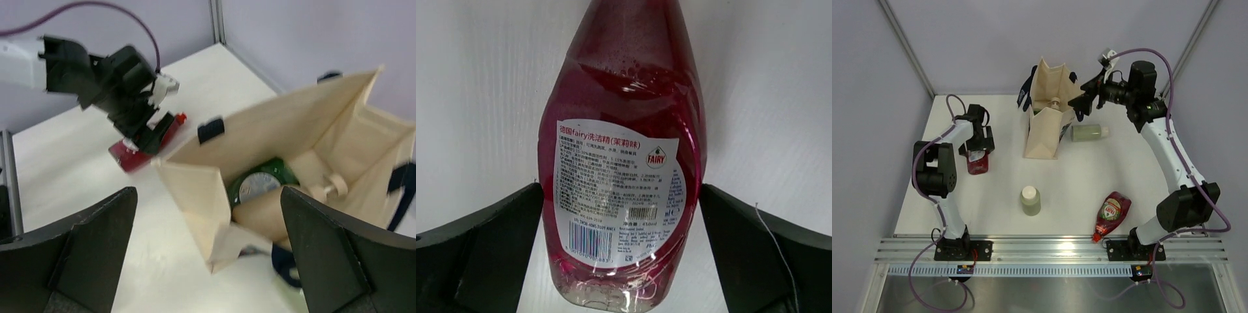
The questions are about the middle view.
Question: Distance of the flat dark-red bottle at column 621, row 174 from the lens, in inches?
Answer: Around 5.0 in.

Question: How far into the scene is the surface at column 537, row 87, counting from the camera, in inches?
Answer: Maybe 6.3 in.

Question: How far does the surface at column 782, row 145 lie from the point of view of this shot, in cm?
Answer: Estimated at 16.2 cm.

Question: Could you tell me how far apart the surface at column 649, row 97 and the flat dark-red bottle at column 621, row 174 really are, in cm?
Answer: About 3.8 cm apart.

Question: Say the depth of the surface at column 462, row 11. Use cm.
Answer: The camera is 14.6 cm from the surface at column 462, row 11.

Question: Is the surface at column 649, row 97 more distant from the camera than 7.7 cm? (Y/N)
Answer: Y

